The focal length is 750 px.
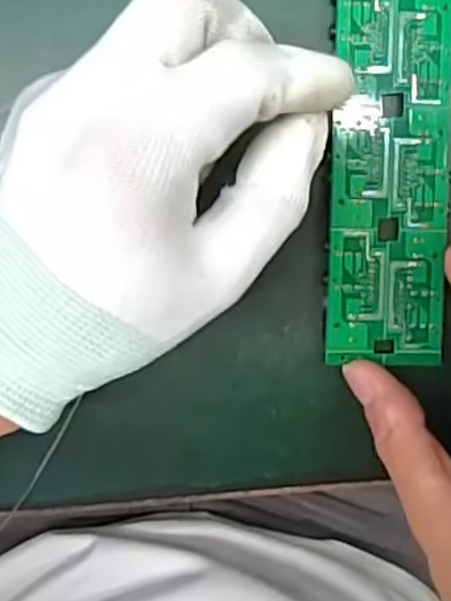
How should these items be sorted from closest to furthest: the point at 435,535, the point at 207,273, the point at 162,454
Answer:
the point at 207,273, the point at 435,535, the point at 162,454

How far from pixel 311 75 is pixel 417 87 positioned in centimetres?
6.8

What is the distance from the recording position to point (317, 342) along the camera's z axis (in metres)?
0.274

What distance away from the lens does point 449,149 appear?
0.256 m

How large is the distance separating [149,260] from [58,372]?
4.7 centimetres

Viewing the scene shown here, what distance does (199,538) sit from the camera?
42.8 centimetres

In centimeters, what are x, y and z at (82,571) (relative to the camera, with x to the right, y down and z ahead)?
(-7.0, 13.4, 40.6)

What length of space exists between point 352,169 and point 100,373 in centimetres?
10.8

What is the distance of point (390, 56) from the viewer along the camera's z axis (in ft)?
0.816

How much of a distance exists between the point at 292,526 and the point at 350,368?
8.93 inches

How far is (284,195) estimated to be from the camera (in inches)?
8.25

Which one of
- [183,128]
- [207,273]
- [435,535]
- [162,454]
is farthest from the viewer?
[162,454]

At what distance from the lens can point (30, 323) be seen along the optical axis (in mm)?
211

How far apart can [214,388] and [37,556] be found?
19.6 cm

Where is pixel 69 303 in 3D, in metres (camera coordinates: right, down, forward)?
(-0.041, 0.000, 0.205)

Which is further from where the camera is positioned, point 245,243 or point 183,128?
point 245,243

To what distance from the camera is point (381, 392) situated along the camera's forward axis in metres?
0.257

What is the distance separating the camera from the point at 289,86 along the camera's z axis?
196mm

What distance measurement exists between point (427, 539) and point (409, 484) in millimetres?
19

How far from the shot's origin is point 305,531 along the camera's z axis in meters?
0.465

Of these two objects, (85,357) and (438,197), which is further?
(438,197)

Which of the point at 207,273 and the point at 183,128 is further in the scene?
the point at 207,273

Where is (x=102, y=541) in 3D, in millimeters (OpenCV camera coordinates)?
(-63, 123, 419)
